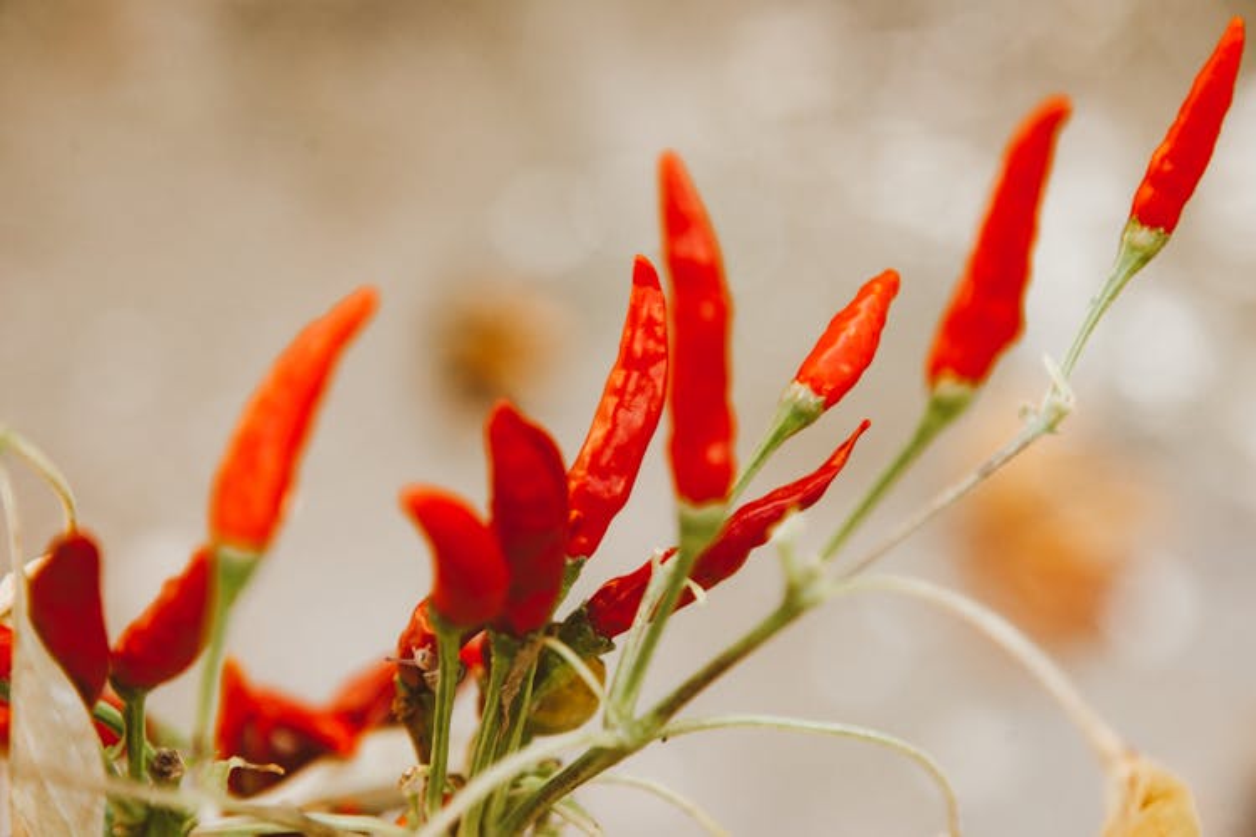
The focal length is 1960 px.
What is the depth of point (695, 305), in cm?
21.3
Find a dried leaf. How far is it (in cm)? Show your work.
Pixel: (51, 745)
Endpoints: (19, 595), (66, 832)
Span in pixels = √((66 − 19)² + (832 − 595)²) = 242 px
Real span ≈ 2.9 cm
Depth = focal length × real span ÷ span in pixels = 1960 × 2.9 ÷ 242 = 23.5 cm
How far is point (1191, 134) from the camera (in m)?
0.24
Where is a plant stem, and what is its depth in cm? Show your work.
Pixel: (1010, 647)
Endpoints: (866, 576), (1124, 744)
Span in pixels = √((1124 − 866)² + (744 − 576)²) = 308 px
Real span ≈ 3.2 cm
Depth = focal length × real span ÷ span in pixels = 1960 × 3.2 ÷ 308 = 20.4 cm
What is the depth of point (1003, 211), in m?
0.21
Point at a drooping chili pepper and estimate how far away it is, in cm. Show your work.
Pixel: (695, 342)
Endpoints: (675, 154), (709, 503)
Span in pixels = √((709 − 675)² + (503 − 154)²) = 351 px
Real span ≈ 3.8 cm
Depth = focal length × real span ÷ span in pixels = 1960 × 3.8 ÷ 351 = 21.2 cm
